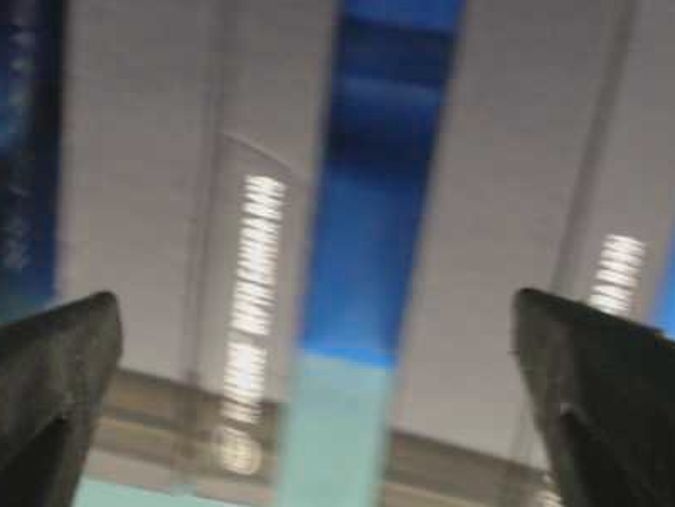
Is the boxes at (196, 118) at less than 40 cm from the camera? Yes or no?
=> yes
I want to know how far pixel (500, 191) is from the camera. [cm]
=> 22.9 cm
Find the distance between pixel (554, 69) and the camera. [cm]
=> 22.0 cm
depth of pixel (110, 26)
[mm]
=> 224 mm
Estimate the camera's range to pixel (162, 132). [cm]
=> 23.1 cm
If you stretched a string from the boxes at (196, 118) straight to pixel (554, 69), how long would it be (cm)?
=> 7.4 cm
